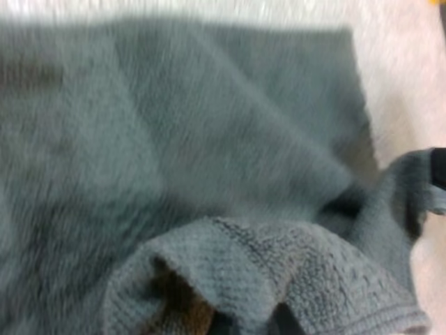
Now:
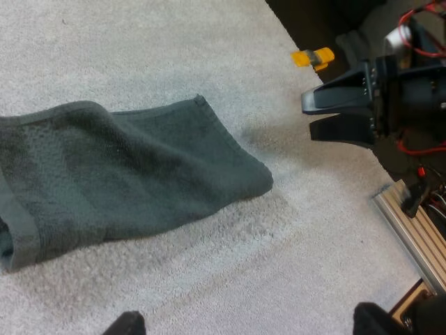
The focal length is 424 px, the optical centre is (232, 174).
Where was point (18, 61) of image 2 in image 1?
out of view
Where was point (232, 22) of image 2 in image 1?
out of view
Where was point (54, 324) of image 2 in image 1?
out of view
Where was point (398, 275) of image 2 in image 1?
out of view
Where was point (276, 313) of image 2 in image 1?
out of view
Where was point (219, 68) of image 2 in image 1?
out of view
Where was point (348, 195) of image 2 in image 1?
out of view
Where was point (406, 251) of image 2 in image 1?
out of view
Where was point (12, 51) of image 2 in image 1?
out of view
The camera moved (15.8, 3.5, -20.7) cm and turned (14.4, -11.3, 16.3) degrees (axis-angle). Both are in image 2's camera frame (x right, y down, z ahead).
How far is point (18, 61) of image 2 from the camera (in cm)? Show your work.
Same point in image 1: out of view, so can't triangulate
Depth by eye ≈ 40.6 cm
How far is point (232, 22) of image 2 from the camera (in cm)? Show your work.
Same point in image 1: out of view, so can't triangulate
Depth by eye ≈ 63.5 cm
